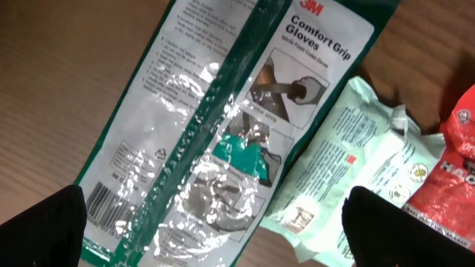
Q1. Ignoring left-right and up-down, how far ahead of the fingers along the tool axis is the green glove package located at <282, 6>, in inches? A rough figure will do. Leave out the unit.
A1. 6

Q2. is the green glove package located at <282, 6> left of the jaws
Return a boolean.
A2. false

